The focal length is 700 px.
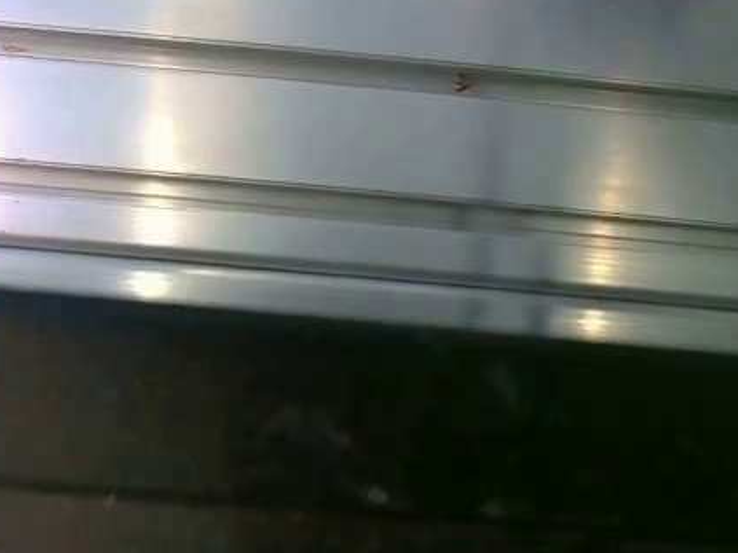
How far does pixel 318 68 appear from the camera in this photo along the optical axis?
0.21m

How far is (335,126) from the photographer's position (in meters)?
0.21

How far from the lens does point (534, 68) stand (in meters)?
0.21

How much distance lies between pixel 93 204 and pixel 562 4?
0.15 metres

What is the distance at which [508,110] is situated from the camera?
212mm

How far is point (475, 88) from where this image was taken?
214 millimetres

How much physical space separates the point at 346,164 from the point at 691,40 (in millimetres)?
111

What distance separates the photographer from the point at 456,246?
0.21m

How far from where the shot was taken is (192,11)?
206mm

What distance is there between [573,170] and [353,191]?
0.07 m

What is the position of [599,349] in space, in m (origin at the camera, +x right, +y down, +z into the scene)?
(0.071, 0.023, 0.215)

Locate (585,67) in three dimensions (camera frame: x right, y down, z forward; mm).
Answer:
(64, -62, 214)

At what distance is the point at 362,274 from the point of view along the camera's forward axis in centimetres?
20.6

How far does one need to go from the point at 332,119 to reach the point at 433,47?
0.121 feet

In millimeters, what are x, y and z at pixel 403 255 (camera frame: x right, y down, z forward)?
(10, -6, 207)

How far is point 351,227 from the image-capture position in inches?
8.16

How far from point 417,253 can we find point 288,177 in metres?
0.04

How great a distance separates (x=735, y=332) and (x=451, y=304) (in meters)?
0.09
